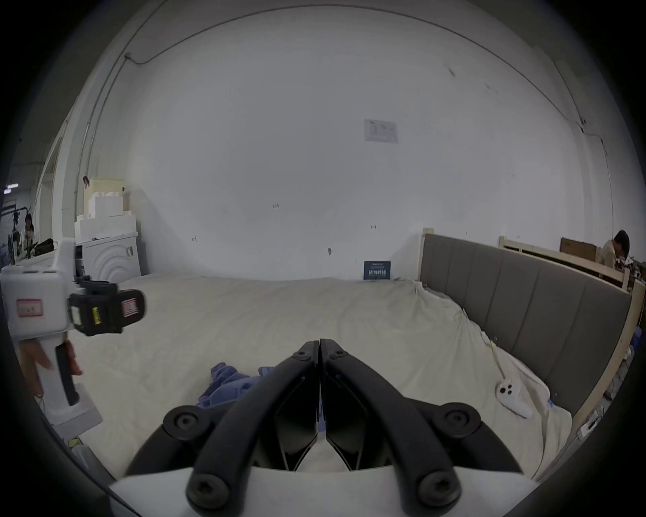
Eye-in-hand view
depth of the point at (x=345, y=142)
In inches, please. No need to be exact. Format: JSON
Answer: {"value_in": 41}
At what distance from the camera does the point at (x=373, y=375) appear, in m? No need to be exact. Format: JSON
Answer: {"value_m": 0.07}
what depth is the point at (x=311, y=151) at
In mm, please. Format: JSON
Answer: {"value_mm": 1067}
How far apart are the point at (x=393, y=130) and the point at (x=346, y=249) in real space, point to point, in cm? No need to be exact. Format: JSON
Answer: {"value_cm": 86}
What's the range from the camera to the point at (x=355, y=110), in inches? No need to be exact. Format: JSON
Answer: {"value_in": 39}
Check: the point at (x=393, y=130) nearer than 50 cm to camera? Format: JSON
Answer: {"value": false}
